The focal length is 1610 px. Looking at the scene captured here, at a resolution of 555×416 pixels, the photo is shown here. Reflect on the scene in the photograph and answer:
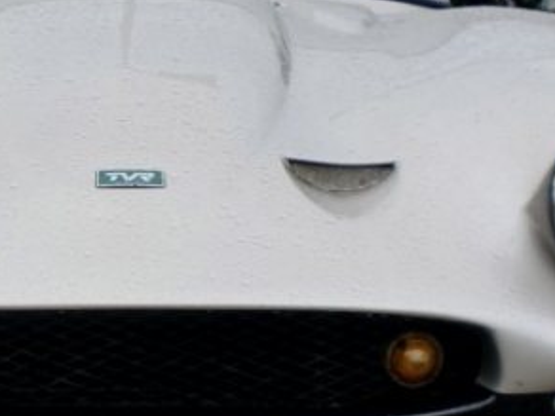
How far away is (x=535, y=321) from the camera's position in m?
2.36

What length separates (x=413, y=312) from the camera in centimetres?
228

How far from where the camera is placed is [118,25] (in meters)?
2.75

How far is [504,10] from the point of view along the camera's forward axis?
325 cm

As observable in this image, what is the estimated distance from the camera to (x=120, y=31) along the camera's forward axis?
8.94 feet

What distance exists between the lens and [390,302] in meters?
2.28

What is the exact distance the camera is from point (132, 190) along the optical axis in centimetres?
237

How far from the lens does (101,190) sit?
237 cm

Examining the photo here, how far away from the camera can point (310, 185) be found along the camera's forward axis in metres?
2.44
